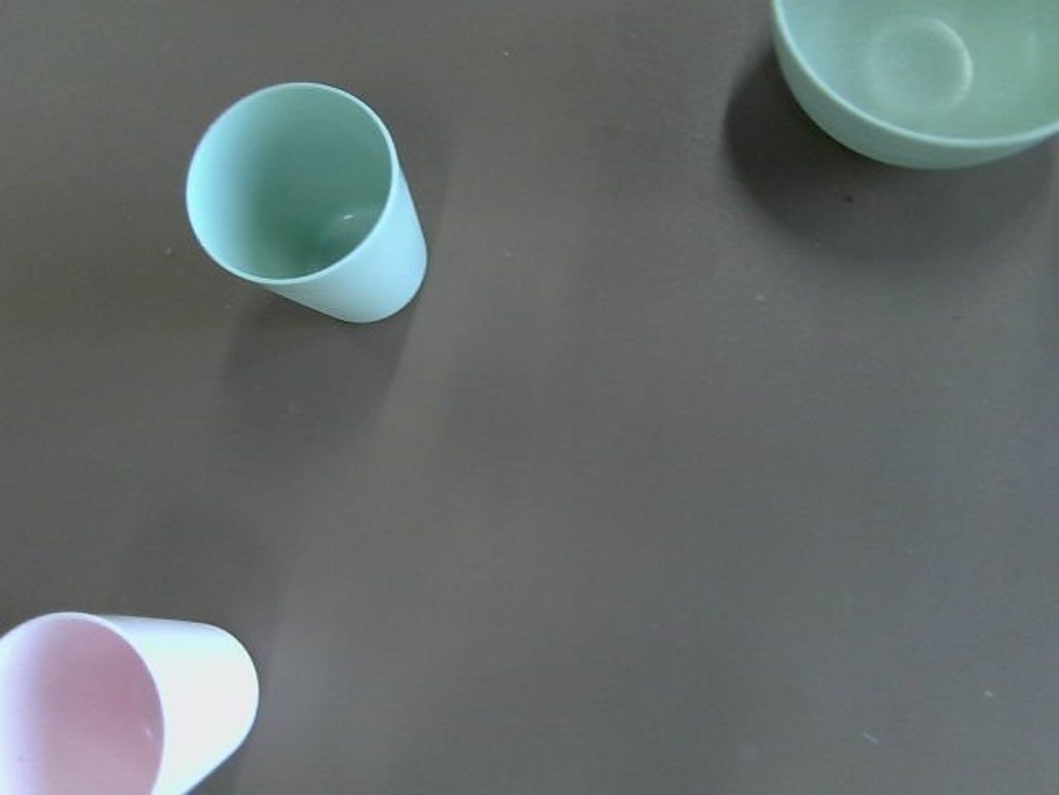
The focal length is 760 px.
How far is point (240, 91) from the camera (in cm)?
36.9
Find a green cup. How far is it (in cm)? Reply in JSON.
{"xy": [300, 199], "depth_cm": 31.6}
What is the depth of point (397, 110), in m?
0.356
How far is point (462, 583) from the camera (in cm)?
31.1
